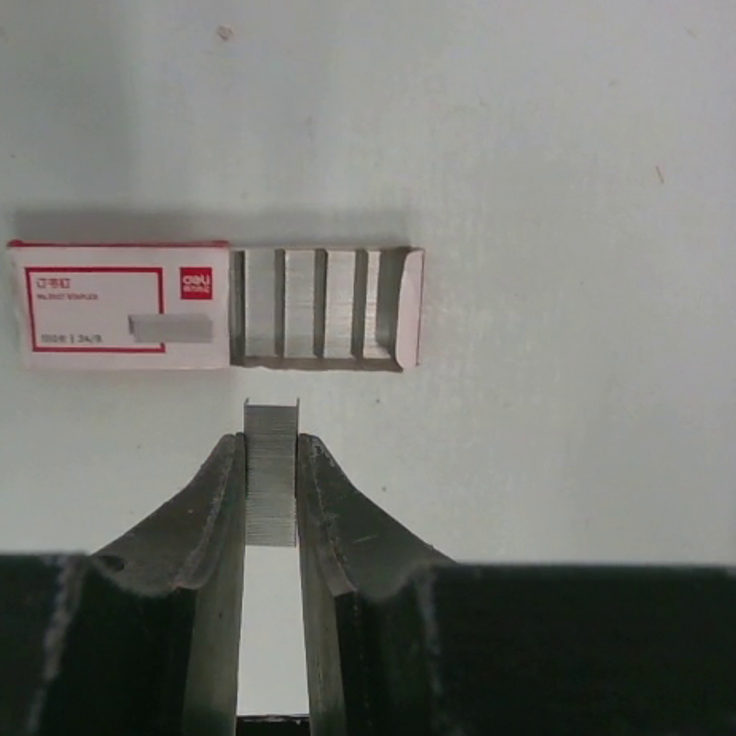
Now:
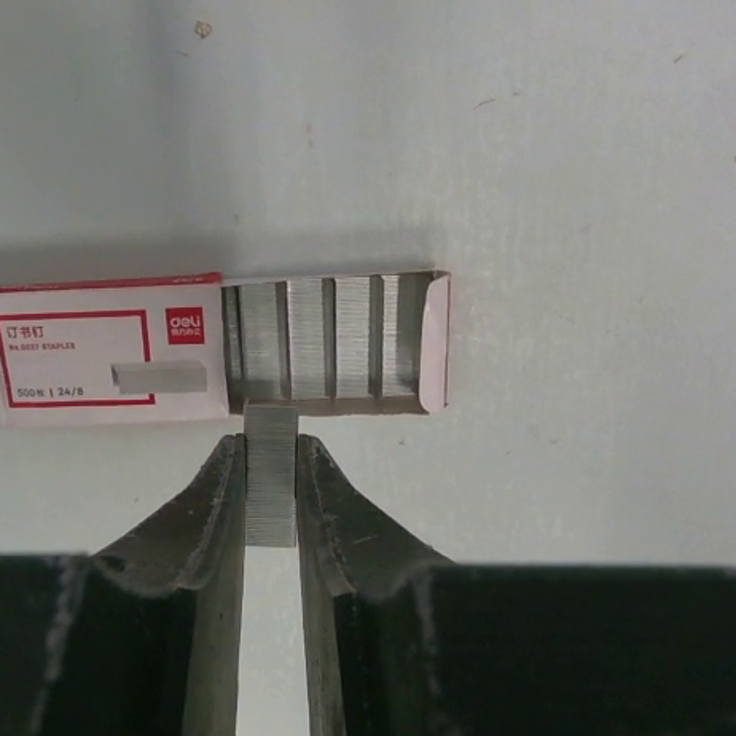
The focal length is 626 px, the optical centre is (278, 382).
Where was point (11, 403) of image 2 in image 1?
[35, 348]
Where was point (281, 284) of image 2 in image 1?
[280, 252]
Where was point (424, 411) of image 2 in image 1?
[398, 371]
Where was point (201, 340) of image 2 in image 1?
[209, 296]
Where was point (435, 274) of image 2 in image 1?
[411, 250]
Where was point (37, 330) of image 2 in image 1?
[64, 282]
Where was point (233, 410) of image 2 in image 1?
[233, 362]
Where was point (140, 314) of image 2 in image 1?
[158, 271]
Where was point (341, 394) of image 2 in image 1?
[328, 354]
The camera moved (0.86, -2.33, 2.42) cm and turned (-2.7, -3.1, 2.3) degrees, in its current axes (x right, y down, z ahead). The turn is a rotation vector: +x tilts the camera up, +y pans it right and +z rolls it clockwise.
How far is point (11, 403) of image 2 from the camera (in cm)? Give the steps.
In image 1: (35, 348)
Lens distortion: small
Corrected for the turn = (35, 348) rotated by (2.7, 3.1, -2.3) degrees = (71, 328)
Shift in y = 328 − 403 = -75 px
Pixels from centre = 328 − 382 = -54 px
Depth = (focal length × move down − pixels from centre × move ahead) ÷ shift = (626 × (-2.33) − (-54) × 2.42) ÷ (-75) = (-1458.58 − (-130.68)) ÷ (-75) = -1327.9 ÷ (-75) = 17.7 cm
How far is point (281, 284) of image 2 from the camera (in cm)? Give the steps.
In image 1: (280, 252)
Lens distortion: small
Corrected for the turn = (280, 252) rotated by (2.7, 3.1, -2.3) degrees = (308, 220)
Shift in y = 220 − 284 = -64 px
Pixels from centre = 220 − 382 = -162 px
Depth = (focal length × move down − pixels from centre × move ahead) ÷ shift = (626 × (-2.33) − (-162) × 2.42) ÷ (-64) = (-1458.58 − (-392.04)) ÷ (-64) = -1066.54 ÷ (-64) = 16.7 cm
